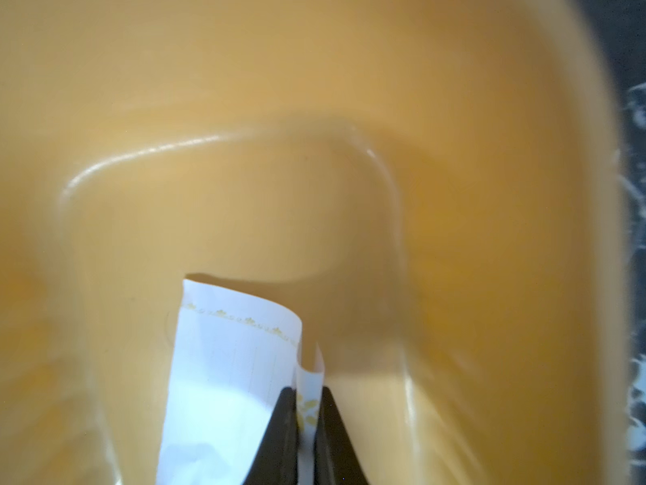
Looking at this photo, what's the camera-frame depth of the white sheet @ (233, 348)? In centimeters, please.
~10.8 cm

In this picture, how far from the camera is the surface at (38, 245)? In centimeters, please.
~9.1 cm

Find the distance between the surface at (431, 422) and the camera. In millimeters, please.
~119 mm

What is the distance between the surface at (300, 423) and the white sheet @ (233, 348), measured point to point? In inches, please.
~1.8 in

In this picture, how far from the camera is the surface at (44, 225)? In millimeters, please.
~90 mm

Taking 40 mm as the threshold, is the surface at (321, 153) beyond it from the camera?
Yep

